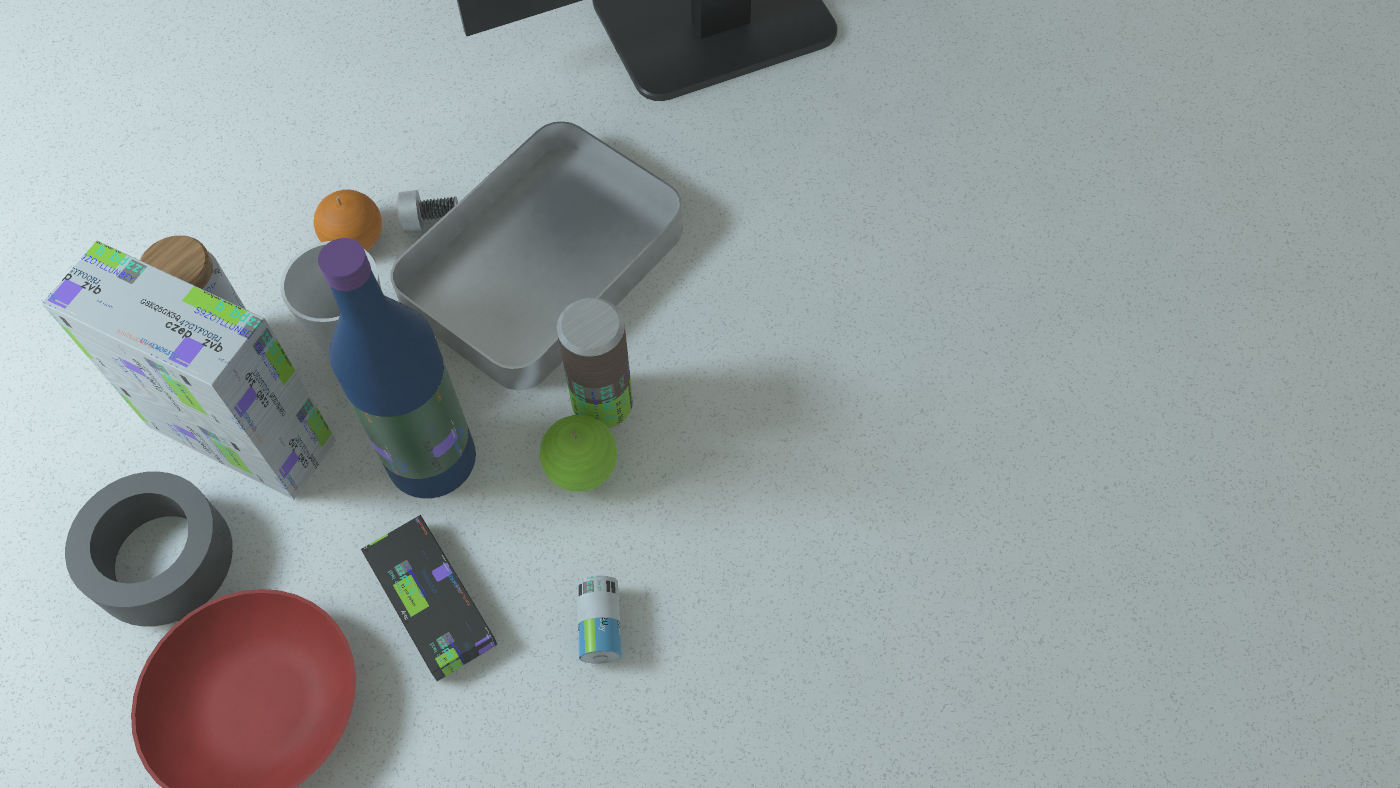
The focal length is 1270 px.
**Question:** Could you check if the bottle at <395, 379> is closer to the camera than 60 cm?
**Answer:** no

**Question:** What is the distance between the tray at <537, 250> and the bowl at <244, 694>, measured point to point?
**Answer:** I get 46.1 cm.

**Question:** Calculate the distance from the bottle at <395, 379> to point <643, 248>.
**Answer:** Somewhere around 34.9 cm.

